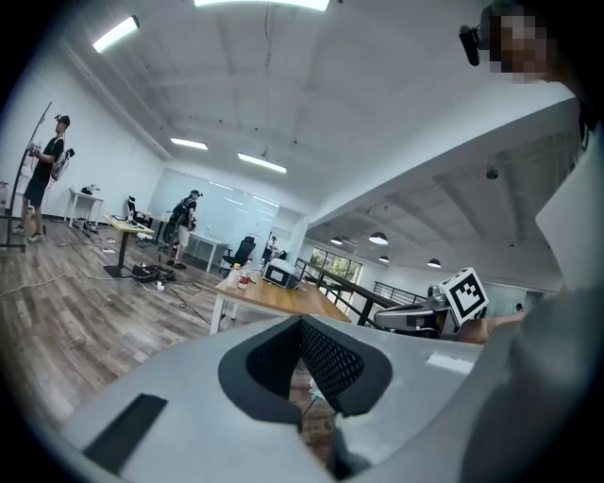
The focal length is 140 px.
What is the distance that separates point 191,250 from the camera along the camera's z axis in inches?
150.86

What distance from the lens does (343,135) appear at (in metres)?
2.609

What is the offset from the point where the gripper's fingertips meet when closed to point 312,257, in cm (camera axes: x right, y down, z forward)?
(54.9, 64.4, 693.0)

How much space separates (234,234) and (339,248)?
5.074 meters

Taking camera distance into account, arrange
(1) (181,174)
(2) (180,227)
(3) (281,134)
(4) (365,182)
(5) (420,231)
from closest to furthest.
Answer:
(4) (365,182) < (2) (180,227) < (3) (281,134) < (1) (181,174) < (5) (420,231)

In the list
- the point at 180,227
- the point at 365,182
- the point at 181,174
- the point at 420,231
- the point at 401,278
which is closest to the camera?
the point at 365,182

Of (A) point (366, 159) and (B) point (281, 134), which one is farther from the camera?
(B) point (281, 134)

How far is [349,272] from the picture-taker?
286.14 inches

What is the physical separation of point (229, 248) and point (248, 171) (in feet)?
8.457

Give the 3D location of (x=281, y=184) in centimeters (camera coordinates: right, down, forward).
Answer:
(-65.1, -192.2, 442.8)

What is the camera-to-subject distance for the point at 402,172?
3.747ft

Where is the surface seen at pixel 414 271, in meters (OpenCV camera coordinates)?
(5.585, 1.391, 5.896)

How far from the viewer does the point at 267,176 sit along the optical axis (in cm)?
434.6

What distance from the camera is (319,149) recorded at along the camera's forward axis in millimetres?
3288

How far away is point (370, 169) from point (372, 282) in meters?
7.276

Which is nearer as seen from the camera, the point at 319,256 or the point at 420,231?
the point at 420,231

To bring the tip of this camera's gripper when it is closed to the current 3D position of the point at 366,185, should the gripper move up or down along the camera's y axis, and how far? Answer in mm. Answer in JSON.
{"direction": "up", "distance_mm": 854}

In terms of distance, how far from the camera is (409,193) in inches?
130.06

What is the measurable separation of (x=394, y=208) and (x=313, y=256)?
4214 mm

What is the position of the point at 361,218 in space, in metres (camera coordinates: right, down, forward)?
(2.610, -1.075, 5.851)

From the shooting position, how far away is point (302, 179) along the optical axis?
4.522m

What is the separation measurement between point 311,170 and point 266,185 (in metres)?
1.531

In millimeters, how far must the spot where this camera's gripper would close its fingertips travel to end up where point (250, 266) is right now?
1005

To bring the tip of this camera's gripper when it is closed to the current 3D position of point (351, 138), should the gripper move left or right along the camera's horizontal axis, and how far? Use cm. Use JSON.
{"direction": "right", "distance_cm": 107.6}

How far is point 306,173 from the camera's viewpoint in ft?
14.724

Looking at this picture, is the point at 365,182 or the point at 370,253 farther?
the point at 370,253

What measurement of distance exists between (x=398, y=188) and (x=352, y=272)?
6528 mm
